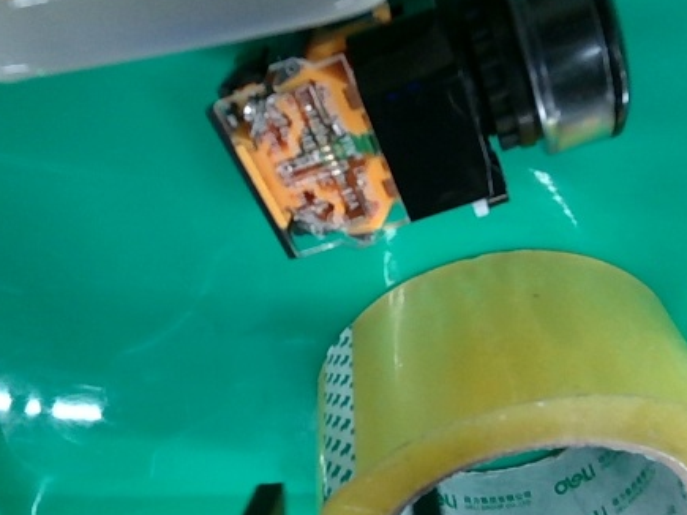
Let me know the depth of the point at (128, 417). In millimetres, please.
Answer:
183
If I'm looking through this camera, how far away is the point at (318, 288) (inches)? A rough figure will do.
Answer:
6
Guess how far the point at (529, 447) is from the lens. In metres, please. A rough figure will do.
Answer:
0.13
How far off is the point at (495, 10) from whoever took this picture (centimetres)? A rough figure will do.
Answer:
10
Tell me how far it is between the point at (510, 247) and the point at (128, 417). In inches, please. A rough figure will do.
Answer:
5
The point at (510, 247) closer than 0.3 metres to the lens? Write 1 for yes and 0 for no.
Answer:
1
